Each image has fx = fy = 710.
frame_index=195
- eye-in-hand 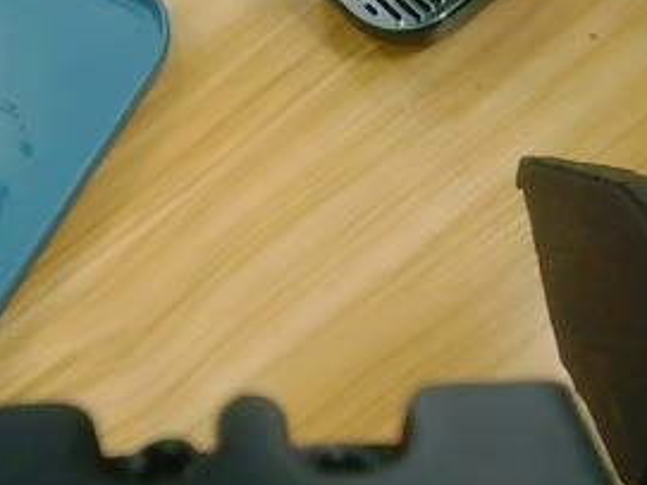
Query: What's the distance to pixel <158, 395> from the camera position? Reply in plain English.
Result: 31.5 centimetres or so.
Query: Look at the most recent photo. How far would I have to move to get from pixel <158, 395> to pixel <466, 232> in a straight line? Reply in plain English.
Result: About 15.7 centimetres, straight-line.
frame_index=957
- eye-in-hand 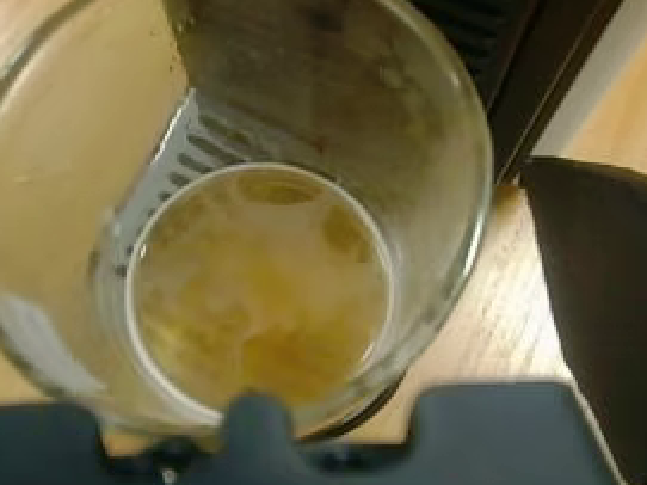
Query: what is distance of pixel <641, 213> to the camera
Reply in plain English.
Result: It's about 9.3 centimetres away.
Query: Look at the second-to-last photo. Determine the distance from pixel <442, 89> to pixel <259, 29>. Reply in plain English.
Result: Just about 9.8 centimetres.
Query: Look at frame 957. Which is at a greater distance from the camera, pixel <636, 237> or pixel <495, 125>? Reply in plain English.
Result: The more distant is pixel <495, 125>.
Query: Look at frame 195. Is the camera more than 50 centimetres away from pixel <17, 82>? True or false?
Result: False
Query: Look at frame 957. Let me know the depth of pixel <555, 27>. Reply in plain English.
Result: The depth is 11.2 centimetres.
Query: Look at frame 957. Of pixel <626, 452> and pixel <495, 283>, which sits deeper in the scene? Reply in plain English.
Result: Looks like pixel <495, 283>.
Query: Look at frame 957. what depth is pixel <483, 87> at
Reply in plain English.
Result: Its depth is about 13.3 centimetres.
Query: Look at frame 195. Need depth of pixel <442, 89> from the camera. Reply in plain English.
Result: About 34.5 centimetres from the camera.
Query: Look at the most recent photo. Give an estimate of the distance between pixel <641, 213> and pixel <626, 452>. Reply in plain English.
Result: Straight line: 3.0 centimetres.
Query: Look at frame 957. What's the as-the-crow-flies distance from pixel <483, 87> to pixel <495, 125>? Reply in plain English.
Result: I'd say 1.3 centimetres.
